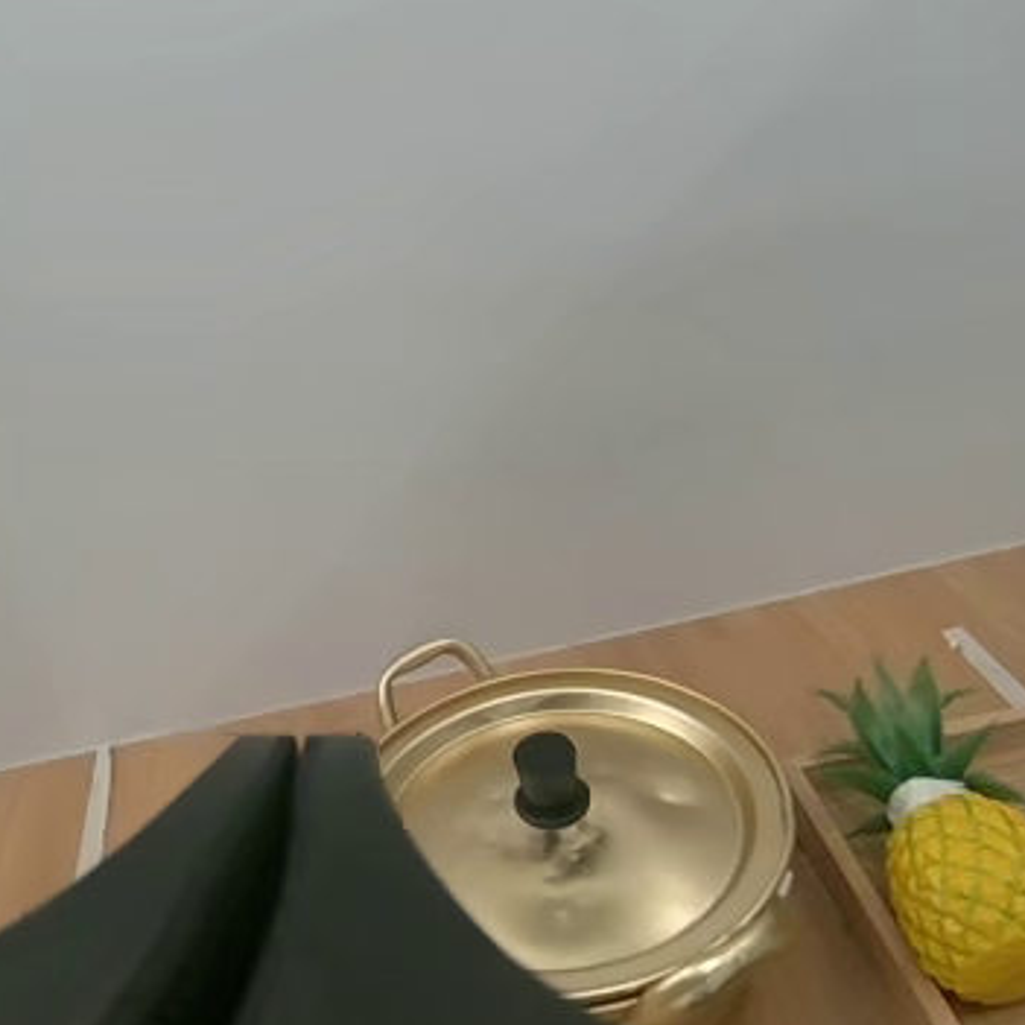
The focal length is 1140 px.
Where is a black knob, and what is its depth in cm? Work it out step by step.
Pixel: (550, 795)
Endpoints: (548, 731), (553, 827)
Span in pixels = √((553 - 548)² + (827 - 731)²) = 96 px
Physical span ≈ 3.4 cm
Depth = focal length · physical span / span in pixels = 1140 · 3.4 / 96 = 40.4 cm
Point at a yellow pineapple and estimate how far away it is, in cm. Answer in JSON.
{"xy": [991, 903], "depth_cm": 36.1}
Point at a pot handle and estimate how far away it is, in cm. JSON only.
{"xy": [433, 649], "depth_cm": 49.3}
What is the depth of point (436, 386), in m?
0.549
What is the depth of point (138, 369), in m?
0.526
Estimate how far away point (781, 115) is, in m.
0.508
